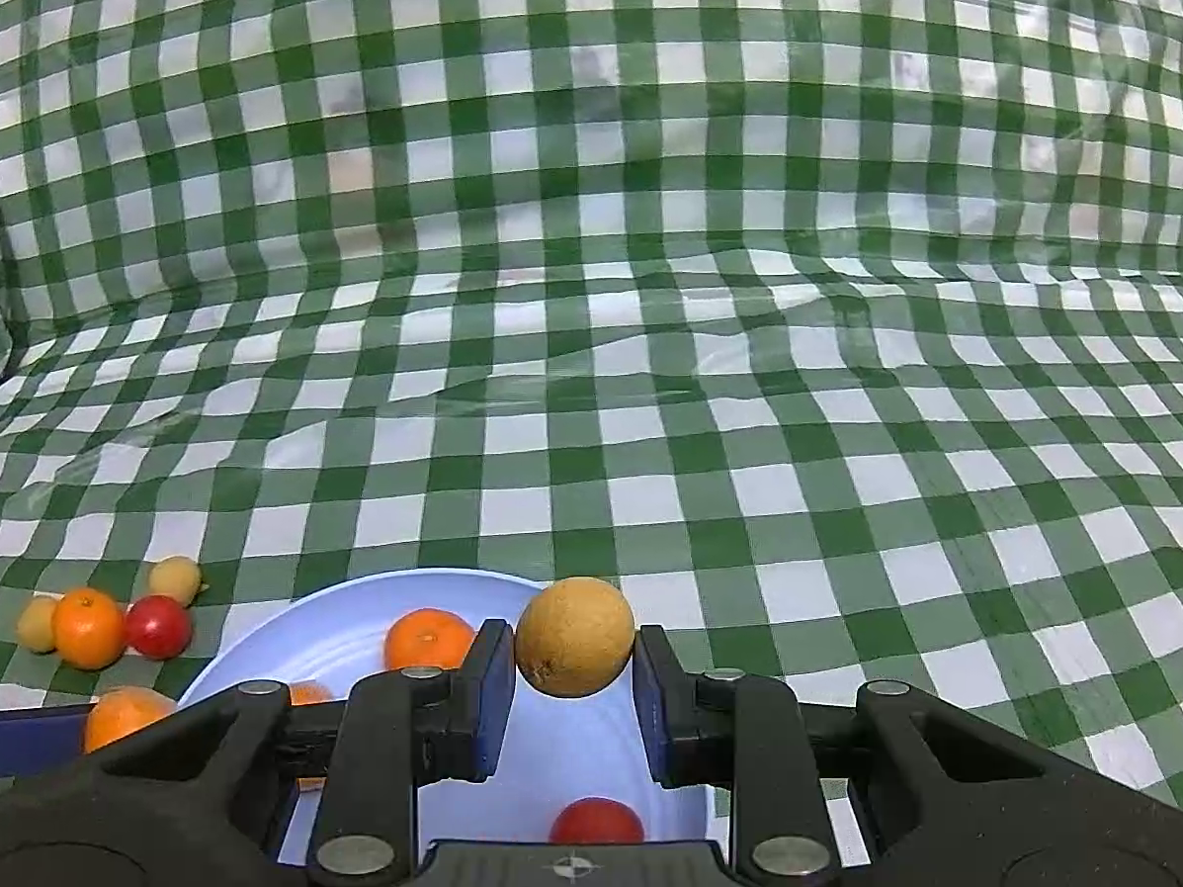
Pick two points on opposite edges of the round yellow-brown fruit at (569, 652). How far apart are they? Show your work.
Real span: about 2.4 cm
Edges: (555, 696), (594, 578)
Span in the image = sqrt((594 - 555)^2 + (696 - 578)^2) = 124 px
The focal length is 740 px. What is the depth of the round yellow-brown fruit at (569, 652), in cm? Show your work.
Distance = focal length * real span / span in the image = 740 * 2.4 / 124 = 14.3 cm
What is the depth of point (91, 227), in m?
0.478
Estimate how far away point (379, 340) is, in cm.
46.2
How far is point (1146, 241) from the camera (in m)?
0.505
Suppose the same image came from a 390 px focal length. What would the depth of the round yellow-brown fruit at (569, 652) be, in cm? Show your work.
Distance = focal length * real span / span in the image = 390 * 2.4 / 124 = 7.5 cm
